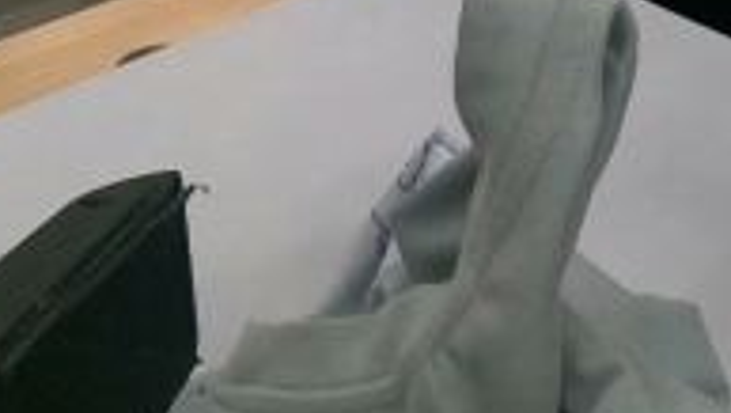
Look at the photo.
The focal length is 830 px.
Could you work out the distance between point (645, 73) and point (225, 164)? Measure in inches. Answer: 9.1 in
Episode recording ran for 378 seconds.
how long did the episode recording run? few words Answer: 378 seconds
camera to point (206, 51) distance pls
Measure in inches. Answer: 17.9 in
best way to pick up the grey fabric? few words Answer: Pinch a raised fold gently
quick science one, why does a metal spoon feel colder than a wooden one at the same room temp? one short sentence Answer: Metal conducts heat away from your hand faster than wood does.
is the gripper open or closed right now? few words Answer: Can't tell from this view
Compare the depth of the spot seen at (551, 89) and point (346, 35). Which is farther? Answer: Point (346, 35)
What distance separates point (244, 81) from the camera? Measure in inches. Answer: 17.0 in
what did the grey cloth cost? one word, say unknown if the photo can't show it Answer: Unknown
